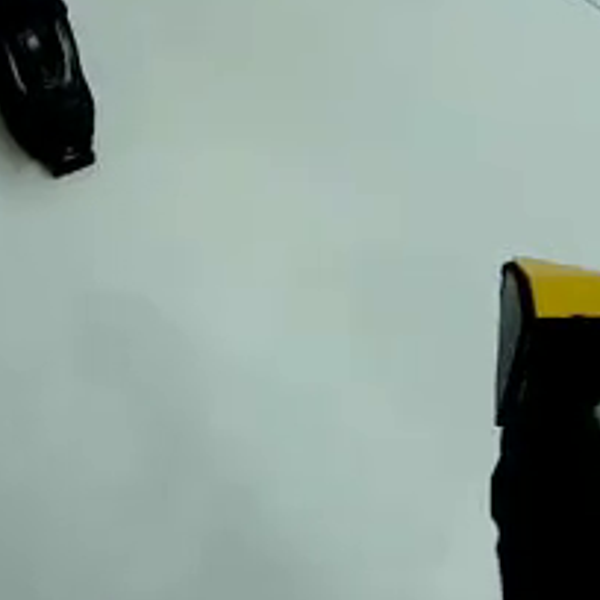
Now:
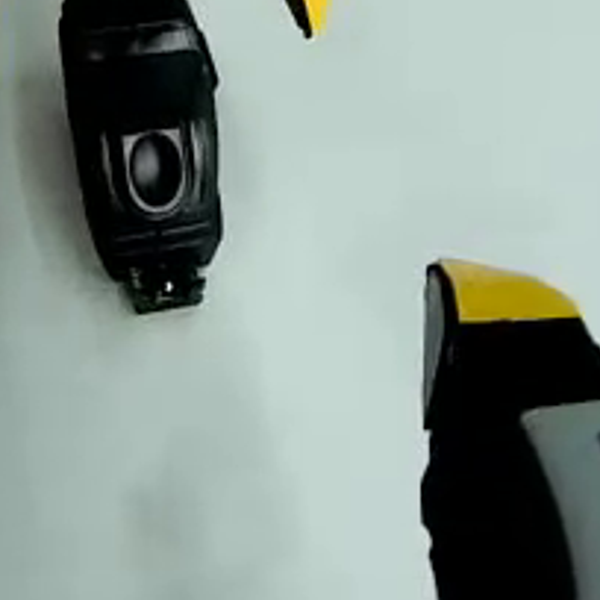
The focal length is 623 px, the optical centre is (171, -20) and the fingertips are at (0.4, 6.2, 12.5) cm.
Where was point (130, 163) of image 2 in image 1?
[24, 48]
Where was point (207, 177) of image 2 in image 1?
[76, 70]
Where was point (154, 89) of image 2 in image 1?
[28, 7]
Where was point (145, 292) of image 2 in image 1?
[53, 155]
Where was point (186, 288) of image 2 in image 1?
[83, 150]
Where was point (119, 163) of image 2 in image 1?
[19, 56]
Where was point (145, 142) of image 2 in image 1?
[29, 33]
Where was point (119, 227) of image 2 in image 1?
[25, 108]
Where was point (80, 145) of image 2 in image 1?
out of view
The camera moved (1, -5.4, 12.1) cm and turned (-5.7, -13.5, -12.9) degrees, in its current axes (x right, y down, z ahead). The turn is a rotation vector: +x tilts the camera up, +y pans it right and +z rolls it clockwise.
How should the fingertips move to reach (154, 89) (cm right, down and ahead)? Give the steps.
Match in image 1: (28, 7)
Lens distortion: small
With the camera's turn undone = (28, 7) rotated by (5.7, 13.5, 12.9) degrees = (181, -70)
Shift in y = -70 − 89 = -159 px
Pixels from centre = -70 − (-20) = -50 px
Depth = (focal length × move down − pixels from centre × move ahead) ÷ shift = (623 × (-5.4) − (-50) × 12.1) ÷ (-159) = (-3364.2 − (-605)) ÷ (-159) = -2759.2 ÷ (-159) = 17.4 cm
Right of the camera = (x − centre x) × depth ÷ focal length = (154 − 171) × 17.4 ÷ 623 = -0.5 cm
Down from the camera = (y − centre y) × depth ÷ focal length = (89 − (-20)) × 17.4 ÷ 623 = 3.0 cm
From the fingertips = (right, down, depth) − fingertips = (-0.5, 3.0, 17.4) − (0.4, 6.2, 12.5) = (-0.9, -3.2, 4.9) cm
If I closed now, would that point be between the fingertips? no
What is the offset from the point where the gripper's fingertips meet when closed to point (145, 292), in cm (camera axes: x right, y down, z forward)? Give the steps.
Match in image 1: (53, 155)
Lens distortion: too large to triangulate
Depth by eye ≈ 18.9 cm
Right of the camera ≈ -0.9 cm
Down from the camera ≈ 10.4 cm
From the fingertips = (right, down, depth) − fingertips = (-0.9, 10.4, 18.9) − (0.4, 6.2, 12.5) = (-1.3, 4.2, 6.4) cm
If I closed now, would that point be between the fingertips? no
